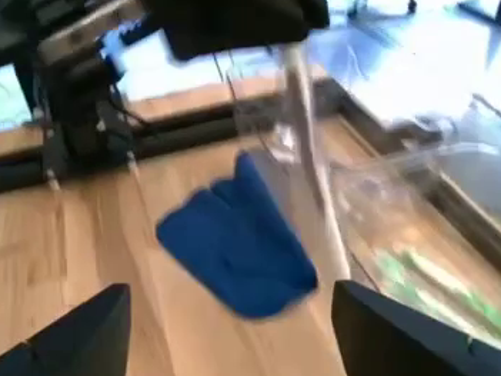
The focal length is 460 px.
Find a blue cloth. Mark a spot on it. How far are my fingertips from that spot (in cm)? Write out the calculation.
Where the fingertips would meet: pixel (241, 297), depth ≈ 10.9 cm
Blue cloth: pixel (226, 235), depth ≈ 50.9 cm
Forward = object depth − fingertip depth = 50.9 − 10.9 = 40.0 cm
Right of the fingertips ≈ 2.2 cm
Down from the fingertips ≈ 0.0 cm
Total distance = √(forward² + right² + down²) = √(40.0² + 2.2² + 0.0²) = 40.1 cm
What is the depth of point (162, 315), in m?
0.443
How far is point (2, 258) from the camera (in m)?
0.526
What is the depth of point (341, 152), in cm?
59.6
